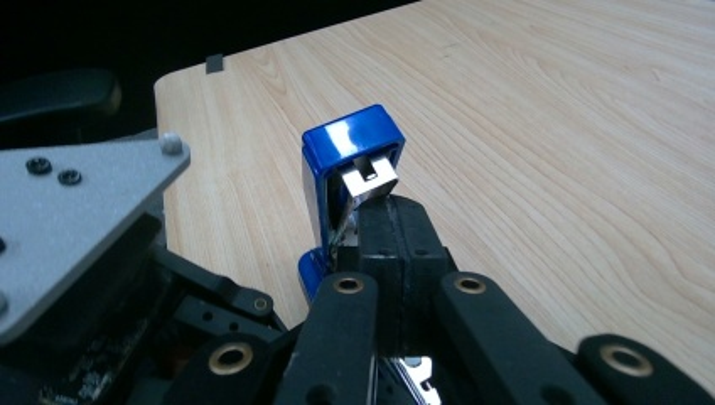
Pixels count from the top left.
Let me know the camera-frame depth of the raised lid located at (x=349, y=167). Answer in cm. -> Roughly 10.2 centimeters from the viewpoint.
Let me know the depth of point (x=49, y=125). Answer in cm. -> Roughly 30.8 centimeters from the viewpoint.
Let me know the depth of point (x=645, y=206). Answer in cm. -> Roughly 21.9 centimeters from the viewpoint.
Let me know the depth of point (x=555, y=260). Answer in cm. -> Roughly 20.1 centimeters from the viewpoint.
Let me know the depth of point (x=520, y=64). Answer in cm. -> Roughly 35.6 centimeters from the viewpoint.
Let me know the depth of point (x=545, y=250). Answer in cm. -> Roughly 20.6 centimeters from the viewpoint.
